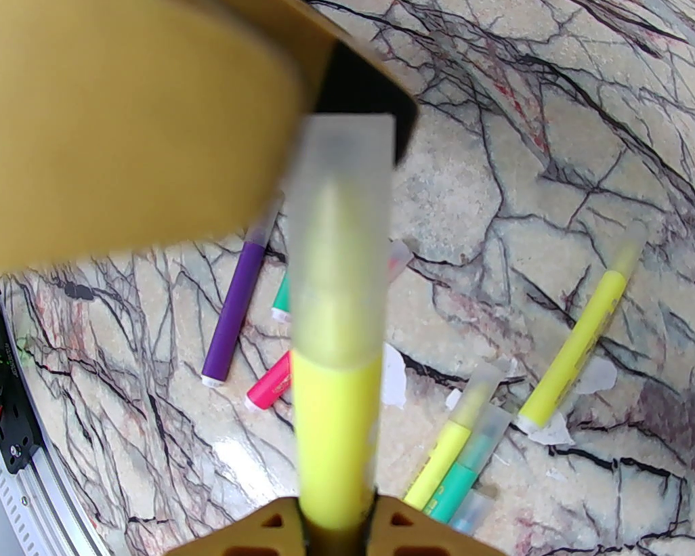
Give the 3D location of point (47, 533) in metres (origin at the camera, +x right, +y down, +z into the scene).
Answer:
(-0.266, 0.235, 0.283)

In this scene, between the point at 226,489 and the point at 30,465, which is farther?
the point at 30,465

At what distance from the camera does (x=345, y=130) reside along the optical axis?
5.4cm

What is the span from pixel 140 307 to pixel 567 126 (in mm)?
336

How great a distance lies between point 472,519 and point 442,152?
0.737 feet

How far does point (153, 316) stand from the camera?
317 mm

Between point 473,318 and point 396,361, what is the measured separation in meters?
0.050

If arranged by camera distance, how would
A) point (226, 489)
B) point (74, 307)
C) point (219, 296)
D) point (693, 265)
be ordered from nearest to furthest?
point (693, 265) → point (226, 489) → point (219, 296) → point (74, 307)

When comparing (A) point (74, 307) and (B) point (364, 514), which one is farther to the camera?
(A) point (74, 307)

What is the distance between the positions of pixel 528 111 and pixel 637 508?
261 mm

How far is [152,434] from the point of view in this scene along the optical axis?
0.285m

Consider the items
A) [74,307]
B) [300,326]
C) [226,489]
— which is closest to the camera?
[300,326]

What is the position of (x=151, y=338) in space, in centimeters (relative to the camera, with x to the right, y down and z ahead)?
(-14.4, 4.5, 31.2)

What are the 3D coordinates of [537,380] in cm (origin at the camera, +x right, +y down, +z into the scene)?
(10.2, 5.6, 22.5)

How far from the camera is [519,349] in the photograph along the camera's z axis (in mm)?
233

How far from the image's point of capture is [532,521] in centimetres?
19.9

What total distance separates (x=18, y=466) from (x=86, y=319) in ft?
0.554

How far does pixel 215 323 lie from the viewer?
297 millimetres

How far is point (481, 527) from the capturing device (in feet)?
0.679

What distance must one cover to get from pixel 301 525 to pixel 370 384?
0.114 feet

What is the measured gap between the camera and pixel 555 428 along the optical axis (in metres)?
0.213

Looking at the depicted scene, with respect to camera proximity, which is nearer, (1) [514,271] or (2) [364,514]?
(2) [364,514]

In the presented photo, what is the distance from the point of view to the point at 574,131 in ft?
0.862
